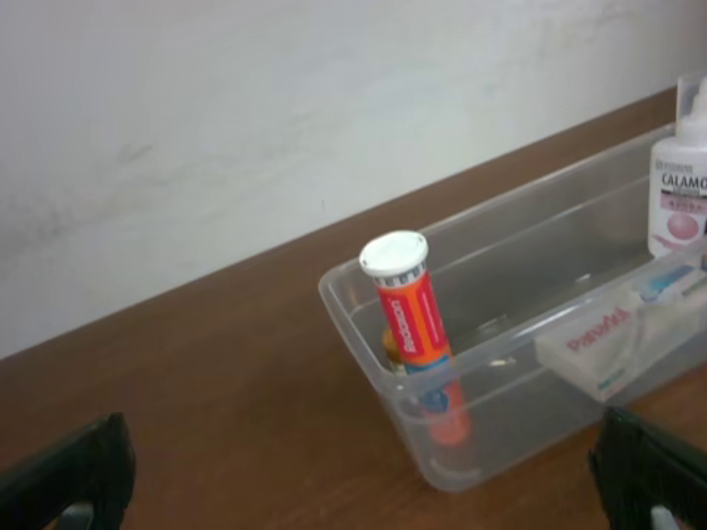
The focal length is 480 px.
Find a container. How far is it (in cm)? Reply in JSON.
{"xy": [541, 252], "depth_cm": 36.3}
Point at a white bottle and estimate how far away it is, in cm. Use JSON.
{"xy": [693, 156], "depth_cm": 32.5}
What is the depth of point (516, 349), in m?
0.221
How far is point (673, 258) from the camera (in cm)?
24.0
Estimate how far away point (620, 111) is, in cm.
71.2
